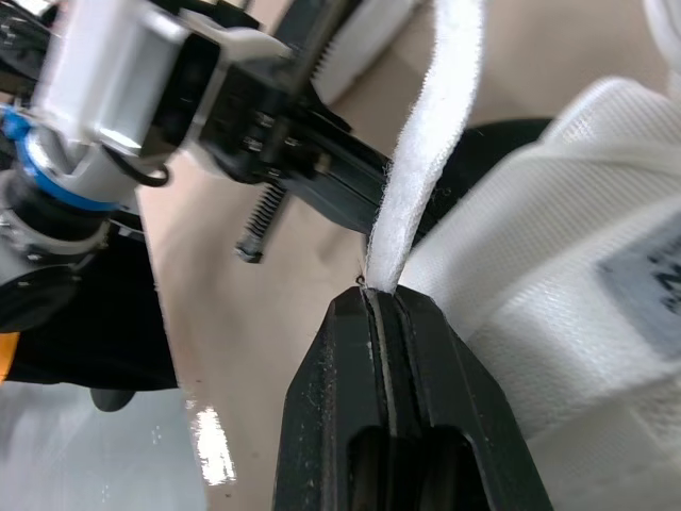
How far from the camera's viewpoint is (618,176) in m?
0.09

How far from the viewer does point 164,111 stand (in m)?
0.12

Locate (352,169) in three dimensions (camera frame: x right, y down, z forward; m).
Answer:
(0.004, -0.031, 0.146)

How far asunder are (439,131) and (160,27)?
79mm

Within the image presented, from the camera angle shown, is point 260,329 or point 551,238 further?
point 260,329

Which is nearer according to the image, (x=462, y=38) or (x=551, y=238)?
(x=462, y=38)

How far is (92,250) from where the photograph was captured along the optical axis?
27.5cm

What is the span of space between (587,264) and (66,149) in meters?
0.24

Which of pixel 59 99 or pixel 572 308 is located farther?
pixel 59 99

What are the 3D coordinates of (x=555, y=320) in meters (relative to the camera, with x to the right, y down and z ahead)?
(0.038, 0.011, 0.073)

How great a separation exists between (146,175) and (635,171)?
21.7cm

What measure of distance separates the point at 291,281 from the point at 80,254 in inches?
5.82

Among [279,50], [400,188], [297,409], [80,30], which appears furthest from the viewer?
[279,50]

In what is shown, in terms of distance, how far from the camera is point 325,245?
8.48 inches

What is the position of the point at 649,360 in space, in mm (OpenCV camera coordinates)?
(47, 16, 62)

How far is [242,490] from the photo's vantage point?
8.18 inches

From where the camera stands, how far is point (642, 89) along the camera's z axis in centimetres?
10.3

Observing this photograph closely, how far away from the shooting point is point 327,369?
0.06 m

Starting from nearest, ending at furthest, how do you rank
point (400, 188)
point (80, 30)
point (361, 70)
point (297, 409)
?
point (297, 409) < point (400, 188) < point (80, 30) < point (361, 70)

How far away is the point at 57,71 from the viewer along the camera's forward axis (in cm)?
10.7

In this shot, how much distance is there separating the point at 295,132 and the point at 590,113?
95 millimetres

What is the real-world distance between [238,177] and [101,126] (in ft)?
0.18

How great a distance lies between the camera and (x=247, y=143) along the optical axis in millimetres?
150
